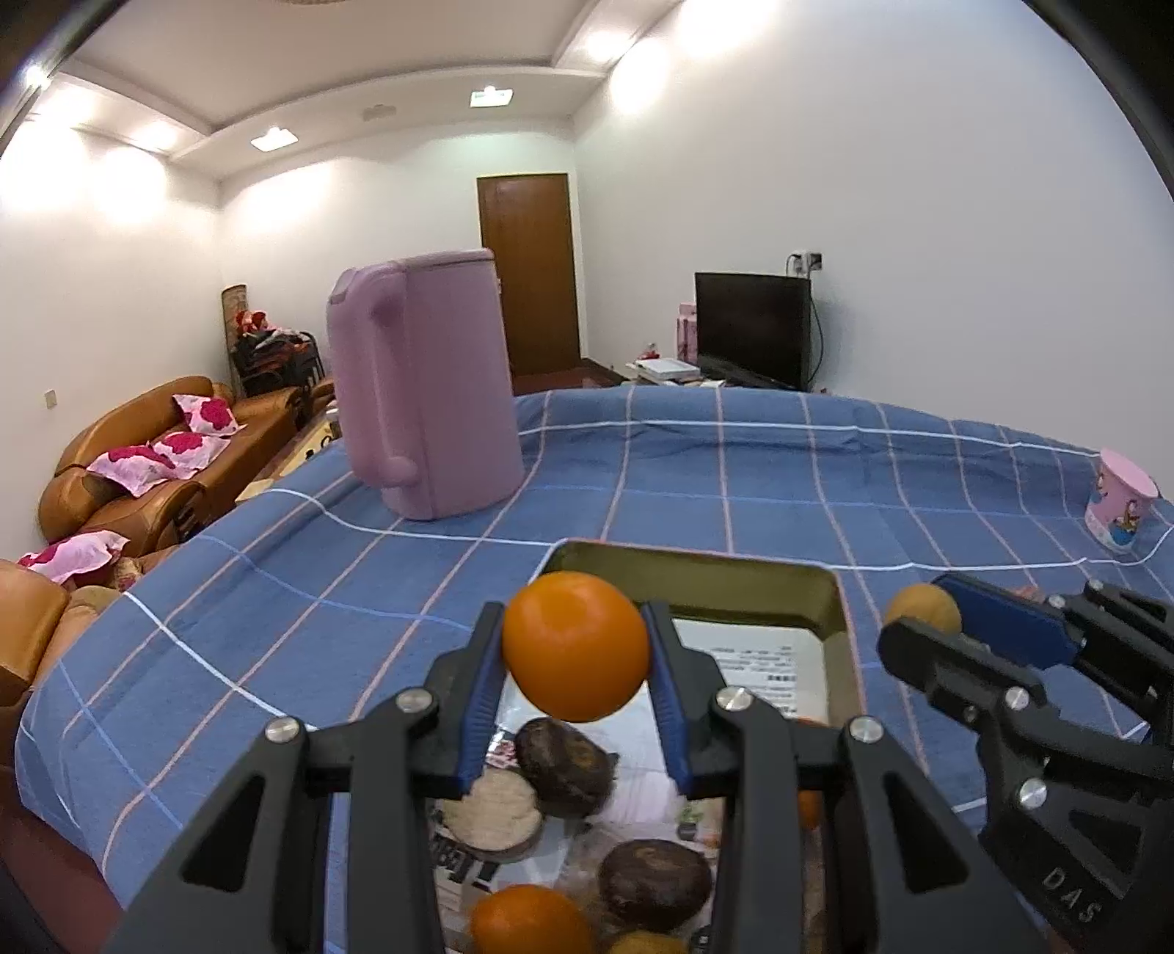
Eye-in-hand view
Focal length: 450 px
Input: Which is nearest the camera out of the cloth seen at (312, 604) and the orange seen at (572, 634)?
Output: the orange
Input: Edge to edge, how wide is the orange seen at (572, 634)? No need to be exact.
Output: 3 cm
